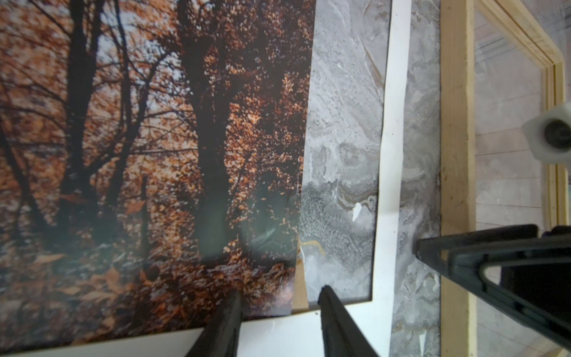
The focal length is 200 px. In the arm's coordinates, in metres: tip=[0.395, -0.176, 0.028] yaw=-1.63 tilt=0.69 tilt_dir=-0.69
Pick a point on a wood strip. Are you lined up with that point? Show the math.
Wood strip: at (456, 10)
Where the gripper would land if lowered straight down: (266, 289)
Offset right in the picture: about 0.179 m
Offset up in the picture: about 0.205 m
Picture right, in the arm's axes = (cos(yaw), sin(yaw)) = (cos(-1.63), sin(-1.63)) = (-0.059, -0.998)
Picture up, in the arm's axes = (-sin(yaw), cos(yaw)) = (0.998, -0.059)
Move = offset right * picture right + offset up * picture up = 0.179 * (-0.059, -0.998) + 0.205 * (0.998, -0.059) = (0.194, -0.191) m
Goal = tip + move = (0.395, -0.176) + (0.194, -0.191) = (0.589, -0.367) m
Distance to move = sqrt(0.194^2 + (-0.191)^2) = 0.272 m
Lined up (within 0.02 m)? 0.272 >= 0.02, so no
